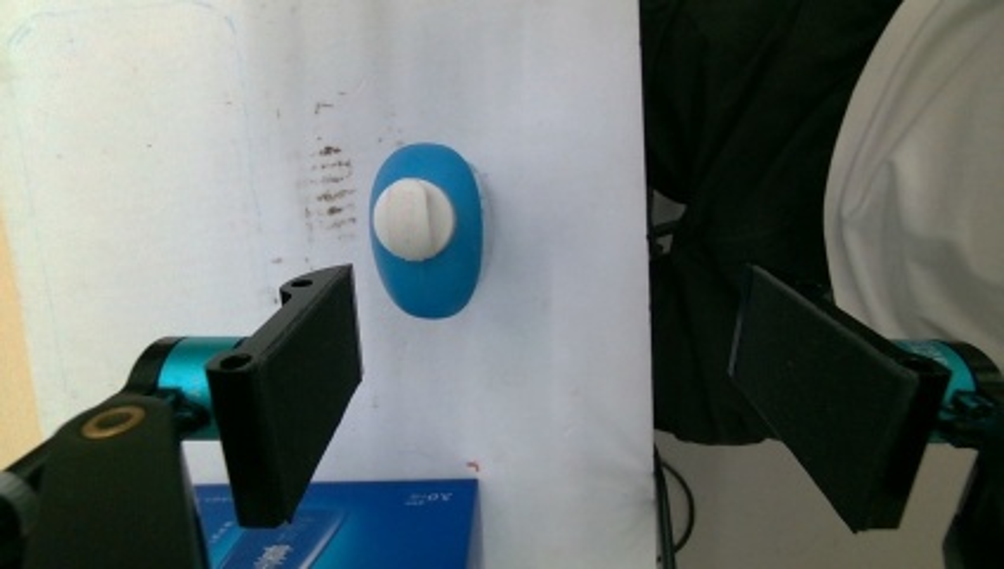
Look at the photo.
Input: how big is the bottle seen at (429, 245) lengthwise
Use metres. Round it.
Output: Maybe 0.08 m.
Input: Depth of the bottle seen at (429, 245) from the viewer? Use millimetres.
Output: About 210 mm from the camera.
